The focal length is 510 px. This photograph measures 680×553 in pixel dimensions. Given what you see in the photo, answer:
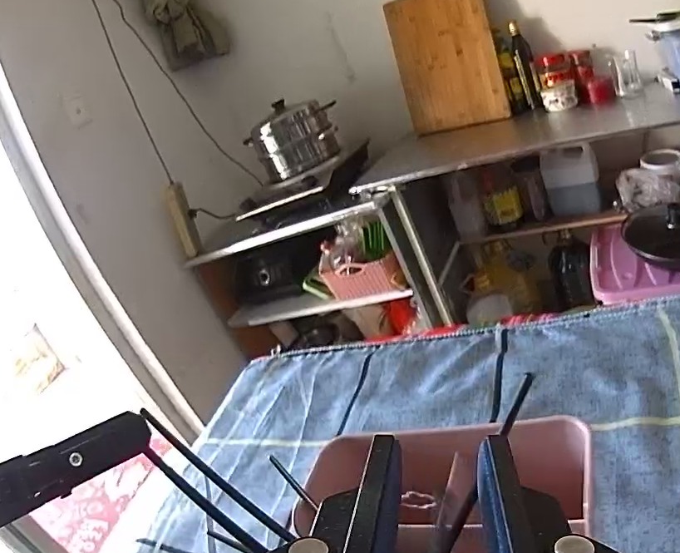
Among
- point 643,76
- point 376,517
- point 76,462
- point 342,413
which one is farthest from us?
point 643,76

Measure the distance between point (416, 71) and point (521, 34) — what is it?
33.3cm

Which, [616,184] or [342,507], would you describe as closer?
[342,507]

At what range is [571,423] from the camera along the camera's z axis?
213 millimetres

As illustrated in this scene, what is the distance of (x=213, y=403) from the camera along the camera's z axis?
1638 millimetres

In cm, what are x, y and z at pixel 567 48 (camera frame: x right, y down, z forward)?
(62.3, -67.9, 127.4)

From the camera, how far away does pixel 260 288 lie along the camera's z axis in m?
1.70

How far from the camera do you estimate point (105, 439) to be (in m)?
0.19

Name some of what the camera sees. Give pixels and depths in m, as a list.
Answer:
- pink utensil holder (564, 473): 0.223 m

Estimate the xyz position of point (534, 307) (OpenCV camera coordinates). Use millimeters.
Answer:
(623, 95, 1566)

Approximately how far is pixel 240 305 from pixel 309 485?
5.013ft

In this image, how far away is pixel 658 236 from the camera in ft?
3.53

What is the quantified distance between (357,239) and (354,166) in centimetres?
25.5

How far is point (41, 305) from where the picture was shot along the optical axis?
344.7 cm

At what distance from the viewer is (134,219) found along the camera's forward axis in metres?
1.47

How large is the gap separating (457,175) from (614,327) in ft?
3.50

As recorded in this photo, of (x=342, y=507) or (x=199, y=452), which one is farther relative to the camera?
(x=199, y=452)

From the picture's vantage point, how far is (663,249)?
3.411 feet
